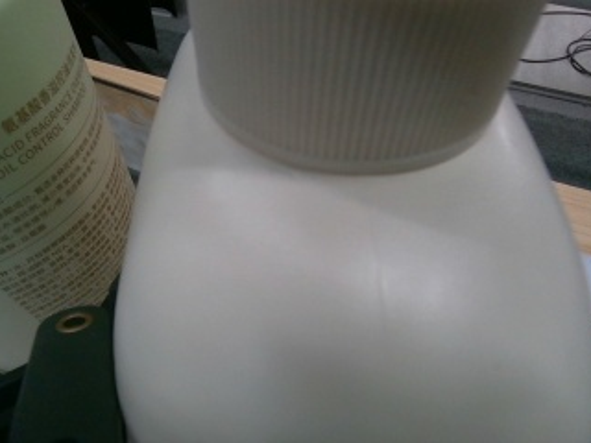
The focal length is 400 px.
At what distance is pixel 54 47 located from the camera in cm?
8.2

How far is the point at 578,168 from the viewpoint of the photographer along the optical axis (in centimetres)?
120.7

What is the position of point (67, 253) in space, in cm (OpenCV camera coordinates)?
(-6.0, 0.9, 10.2)

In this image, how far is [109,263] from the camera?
11.5 centimetres

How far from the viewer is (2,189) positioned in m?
0.079

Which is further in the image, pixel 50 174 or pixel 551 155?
pixel 551 155

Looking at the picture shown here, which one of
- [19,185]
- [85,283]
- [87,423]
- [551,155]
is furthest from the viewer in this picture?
[551,155]

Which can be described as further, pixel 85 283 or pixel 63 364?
pixel 85 283

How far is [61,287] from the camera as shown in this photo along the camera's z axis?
0.107 meters

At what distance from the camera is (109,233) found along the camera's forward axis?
0.113m

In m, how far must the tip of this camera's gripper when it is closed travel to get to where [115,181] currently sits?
0.057

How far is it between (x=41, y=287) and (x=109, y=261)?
1.9 centimetres

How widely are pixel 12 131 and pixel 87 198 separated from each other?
0.091 feet

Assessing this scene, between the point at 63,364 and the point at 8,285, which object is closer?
the point at 63,364

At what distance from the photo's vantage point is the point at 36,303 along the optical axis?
10.5 centimetres

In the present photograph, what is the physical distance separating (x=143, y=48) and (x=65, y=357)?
176.3 centimetres

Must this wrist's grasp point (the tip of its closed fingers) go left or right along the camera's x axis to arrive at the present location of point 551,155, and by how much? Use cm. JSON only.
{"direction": "right", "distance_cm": 75.2}

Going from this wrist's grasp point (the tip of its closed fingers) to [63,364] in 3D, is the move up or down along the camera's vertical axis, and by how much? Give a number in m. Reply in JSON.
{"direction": "down", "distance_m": 0.018}

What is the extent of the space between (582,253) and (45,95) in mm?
303

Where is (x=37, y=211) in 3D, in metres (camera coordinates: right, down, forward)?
(-0.059, -0.002, 0.088)

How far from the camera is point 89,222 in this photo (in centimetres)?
10.4

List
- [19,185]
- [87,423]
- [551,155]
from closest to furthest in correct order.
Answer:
[87,423] < [19,185] < [551,155]

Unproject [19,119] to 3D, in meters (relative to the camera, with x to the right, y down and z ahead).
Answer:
(-0.055, -0.020, 0.076)

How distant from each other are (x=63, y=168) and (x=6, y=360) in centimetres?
6.9

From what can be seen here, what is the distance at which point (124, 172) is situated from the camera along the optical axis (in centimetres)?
12.5

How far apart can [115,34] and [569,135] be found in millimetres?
1497

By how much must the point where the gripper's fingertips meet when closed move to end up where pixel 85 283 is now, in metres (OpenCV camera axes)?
(-0.062, 0.012, 0.000)
